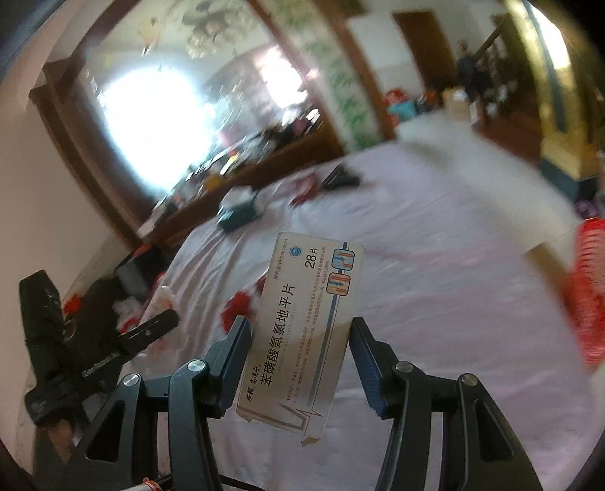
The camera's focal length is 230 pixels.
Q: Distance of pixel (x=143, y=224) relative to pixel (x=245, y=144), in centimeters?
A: The distance separating pixel (x=245, y=144) and pixel (x=143, y=224) is roughly 75 cm.
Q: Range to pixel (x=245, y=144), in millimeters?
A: In camera coordinates, pixel (x=245, y=144) has a depth of 1001 mm.
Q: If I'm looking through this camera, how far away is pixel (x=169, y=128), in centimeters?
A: From where the picture was taken, pixel (x=169, y=128) is about 159 cm away.
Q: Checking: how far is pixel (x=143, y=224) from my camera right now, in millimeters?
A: From the lens, pixel (x=143, y=224) is about 1136 mm away.
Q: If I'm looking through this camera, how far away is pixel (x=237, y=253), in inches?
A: The z-distance from the camera to pixel (x=237, y=253) is 23 in.
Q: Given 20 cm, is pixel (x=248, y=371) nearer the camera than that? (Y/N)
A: Y.
